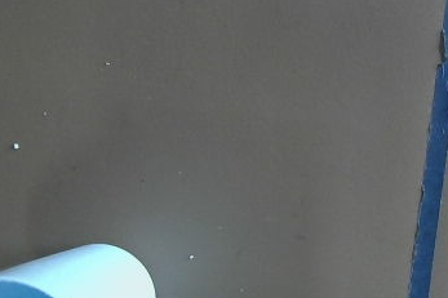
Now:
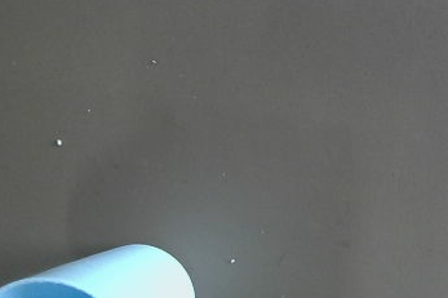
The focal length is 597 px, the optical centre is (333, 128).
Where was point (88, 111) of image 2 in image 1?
[44, 114]
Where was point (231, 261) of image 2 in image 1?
[190, 257]
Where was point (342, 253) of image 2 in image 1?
[298, 245]
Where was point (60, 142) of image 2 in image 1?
[17, 146]
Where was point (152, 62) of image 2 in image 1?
[106, 64]
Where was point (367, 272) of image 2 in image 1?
[323, 263]
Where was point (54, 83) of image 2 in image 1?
[10, 87]
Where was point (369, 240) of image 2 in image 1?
[324, 232]
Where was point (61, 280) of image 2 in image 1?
[18, 279]
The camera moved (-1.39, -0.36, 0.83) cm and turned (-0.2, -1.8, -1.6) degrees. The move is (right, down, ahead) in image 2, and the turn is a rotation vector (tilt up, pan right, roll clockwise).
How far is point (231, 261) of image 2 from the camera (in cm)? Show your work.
In image 1: (190, 257)
Lens distortion: small
With the camera's turn undone = (190, 257) rotated by (0.2, 1.8, 1.6) degrees = (206, 250)
Disparity in x = 206 - 231 = -25 px
Pixels from centre = 206 - 333 = -127 px
Depth = (focal length · move right - pixels from centre · move ahead) / disparity = (597 · (-1.39) - (-127) · 0.83) / (-25) = (-829.83 - (-105.41)) / (-25) = -724.42 / (-25) = 29.0 cm
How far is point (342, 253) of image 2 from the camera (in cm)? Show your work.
In image 1: (298, 245)
Lens distortion: small
With the camera's turn undone = (298, 245) rotated by (0.2, 1.8, 1.6) degrees = (314, 242)
Disparity in x = 314 - 342 = -28 px
Pixels from centre = 314 - 333 = -19 px
Depth = (focal length · move right - pixels from centre · move ahead) / disparity = (597 · (-1.39) - (-19) · 0.83) / (-28) = (-829.83 - (-15.77)) / (-28) = -814.06 / (-28) = 29.1 cm
